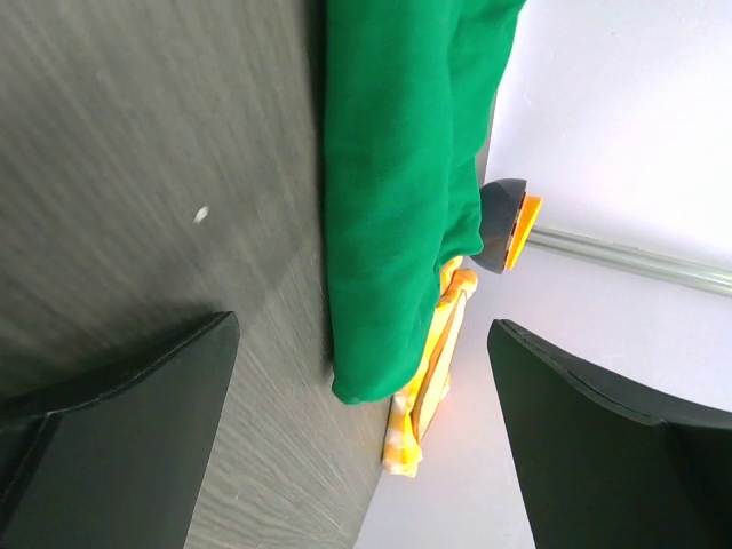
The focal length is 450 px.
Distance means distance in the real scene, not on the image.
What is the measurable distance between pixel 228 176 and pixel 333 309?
0.342 ft

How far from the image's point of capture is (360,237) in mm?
188

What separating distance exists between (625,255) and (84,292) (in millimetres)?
829

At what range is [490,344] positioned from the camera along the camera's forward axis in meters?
0.148

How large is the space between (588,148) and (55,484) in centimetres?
72.5

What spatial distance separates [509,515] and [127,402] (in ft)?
1.996

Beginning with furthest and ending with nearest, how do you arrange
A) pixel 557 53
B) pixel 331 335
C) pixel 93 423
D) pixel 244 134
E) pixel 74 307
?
pixel 557 53 → pixel 331 335 → pixel 244 134 → pixel 74 307 → pixel 93 423

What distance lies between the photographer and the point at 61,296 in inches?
3.69

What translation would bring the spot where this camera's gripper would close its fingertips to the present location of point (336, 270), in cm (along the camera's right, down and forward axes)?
(-1.1, -2.0, 5.7)

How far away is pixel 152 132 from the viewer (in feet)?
0.341

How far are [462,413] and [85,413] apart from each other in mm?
637

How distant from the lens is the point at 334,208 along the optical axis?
0.610 ft

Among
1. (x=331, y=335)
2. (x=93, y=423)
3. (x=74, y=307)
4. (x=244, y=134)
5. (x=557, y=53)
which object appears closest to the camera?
(x=93, y=423)

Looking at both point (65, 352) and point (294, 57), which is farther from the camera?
point (294, 57)

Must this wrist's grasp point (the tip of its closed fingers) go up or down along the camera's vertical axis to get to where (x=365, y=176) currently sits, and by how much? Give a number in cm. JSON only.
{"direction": "up", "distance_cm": 5.5}

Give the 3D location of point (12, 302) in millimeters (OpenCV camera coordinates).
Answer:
(-68, 5, 84)

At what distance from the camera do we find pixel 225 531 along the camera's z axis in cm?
19.5

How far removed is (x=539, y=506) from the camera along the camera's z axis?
0.105m

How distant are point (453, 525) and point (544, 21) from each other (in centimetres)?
64.1

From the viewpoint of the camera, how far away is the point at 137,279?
0.112 meters

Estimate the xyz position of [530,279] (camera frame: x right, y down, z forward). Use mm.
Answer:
(282, 10, 776)

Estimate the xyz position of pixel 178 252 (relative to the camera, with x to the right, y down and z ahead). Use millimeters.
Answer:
(-52, -6, 123)

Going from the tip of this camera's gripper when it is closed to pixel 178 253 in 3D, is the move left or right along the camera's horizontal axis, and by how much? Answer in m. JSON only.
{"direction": "left", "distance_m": 0.049}

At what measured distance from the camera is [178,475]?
107 millimetres

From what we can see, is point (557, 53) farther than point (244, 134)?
Yes

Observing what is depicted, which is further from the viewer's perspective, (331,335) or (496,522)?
(496,522)

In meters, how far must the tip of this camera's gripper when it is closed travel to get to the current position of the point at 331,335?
0.108
